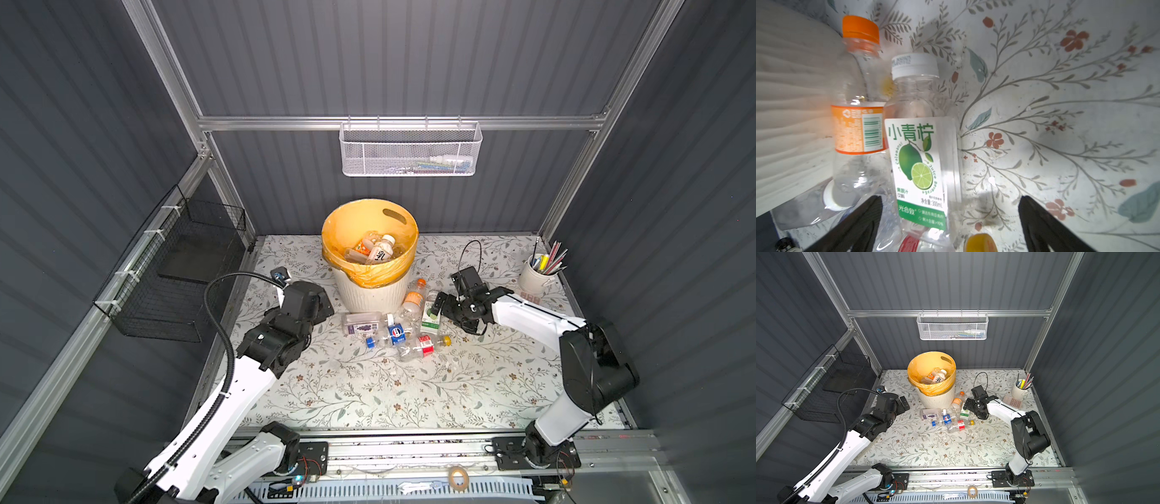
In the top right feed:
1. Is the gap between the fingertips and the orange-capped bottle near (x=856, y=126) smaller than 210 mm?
yes
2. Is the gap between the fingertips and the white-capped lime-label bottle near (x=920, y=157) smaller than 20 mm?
no
